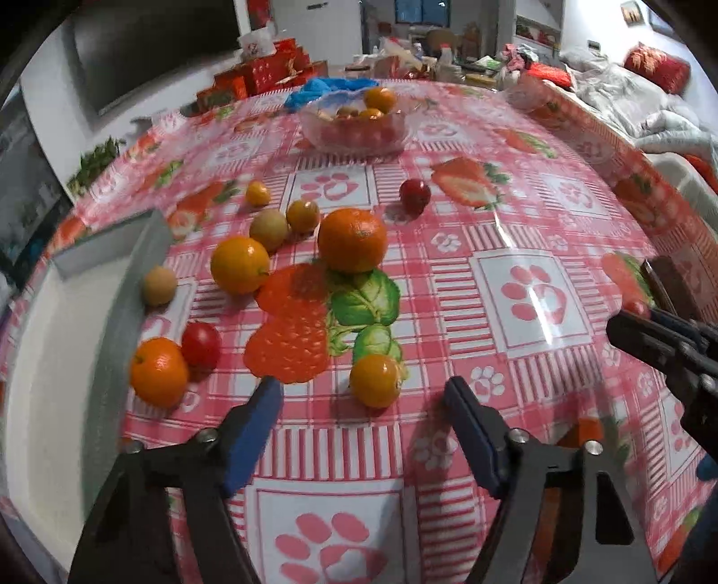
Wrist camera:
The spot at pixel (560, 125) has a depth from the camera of 12.1 in.
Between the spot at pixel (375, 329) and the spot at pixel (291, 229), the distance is 3.6 in.
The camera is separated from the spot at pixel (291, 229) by 7.0 in.
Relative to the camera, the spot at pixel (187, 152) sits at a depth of 12.4 in.
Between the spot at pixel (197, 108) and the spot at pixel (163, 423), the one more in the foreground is the spot at pixel (163, 423).
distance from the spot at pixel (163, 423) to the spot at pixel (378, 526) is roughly 4.9 in
